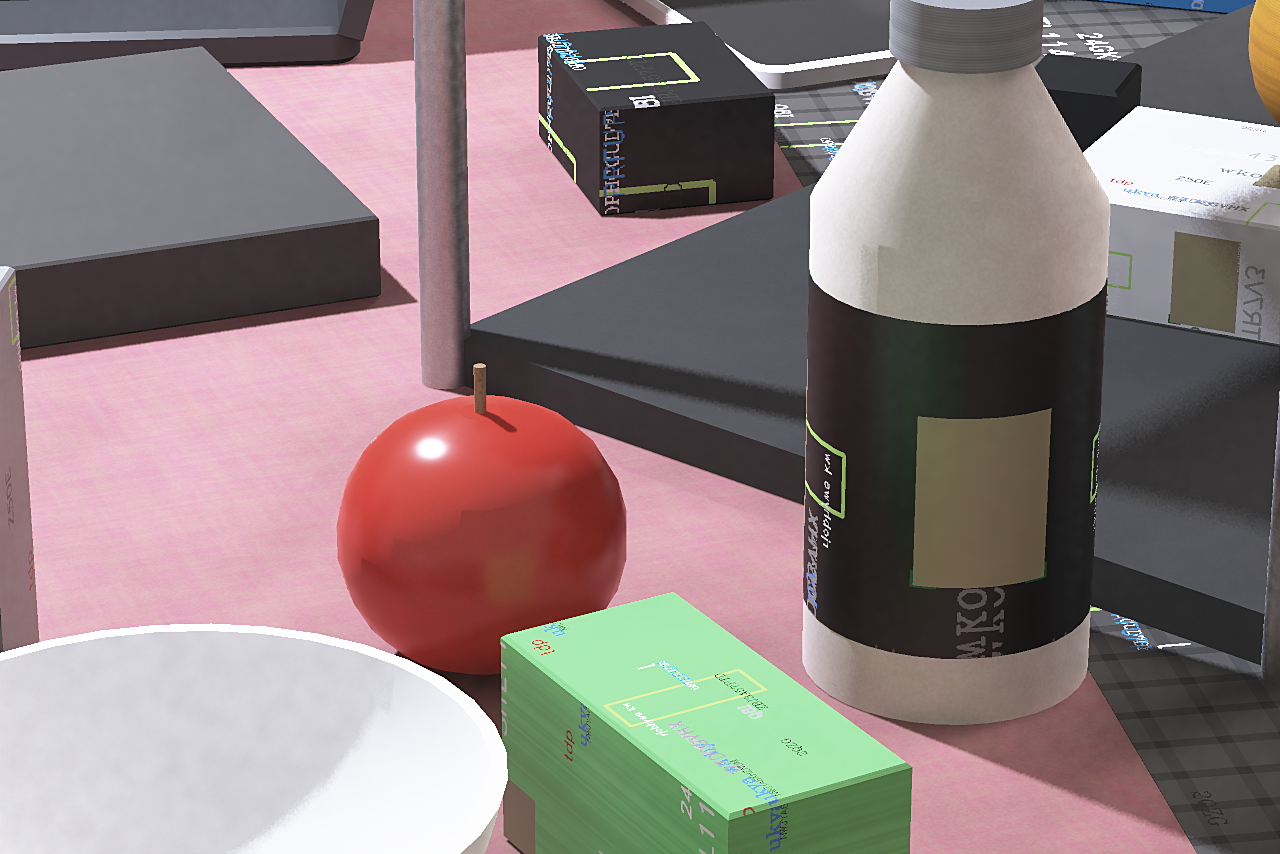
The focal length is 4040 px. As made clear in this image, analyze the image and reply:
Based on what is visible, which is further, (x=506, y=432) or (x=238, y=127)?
(x=238, y=127)

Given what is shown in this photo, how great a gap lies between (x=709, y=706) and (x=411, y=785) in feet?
0.20

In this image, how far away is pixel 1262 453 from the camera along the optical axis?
3.008 feet

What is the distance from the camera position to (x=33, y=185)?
105.0 cm

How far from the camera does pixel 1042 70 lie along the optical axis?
1083 millimetres

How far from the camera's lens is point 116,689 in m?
0.77

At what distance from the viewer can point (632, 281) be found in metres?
1.01

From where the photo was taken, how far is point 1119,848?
2.541 feet

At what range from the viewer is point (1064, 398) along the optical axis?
80.0cm

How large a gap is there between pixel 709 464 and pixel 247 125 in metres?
0.22

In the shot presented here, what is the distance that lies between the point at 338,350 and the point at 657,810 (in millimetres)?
310

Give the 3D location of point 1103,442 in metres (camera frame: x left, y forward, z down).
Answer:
(-0.106, 0.922, 0.004)

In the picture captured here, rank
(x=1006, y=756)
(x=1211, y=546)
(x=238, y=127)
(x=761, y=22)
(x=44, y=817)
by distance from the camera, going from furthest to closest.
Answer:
(x=761, y=22)
(x=238, y=127)
(x=1211, y=546)
(x=1006, y=756)
(x=44, y=817)

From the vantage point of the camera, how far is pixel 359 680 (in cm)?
76.2

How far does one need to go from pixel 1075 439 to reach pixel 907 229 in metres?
0.06

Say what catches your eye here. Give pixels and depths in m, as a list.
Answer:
- box [656, 118]: 1.085 m

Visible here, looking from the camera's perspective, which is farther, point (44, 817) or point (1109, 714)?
point (1109, 714)

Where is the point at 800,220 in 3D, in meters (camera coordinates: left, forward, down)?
(-0.042, 1.055, -0.054)
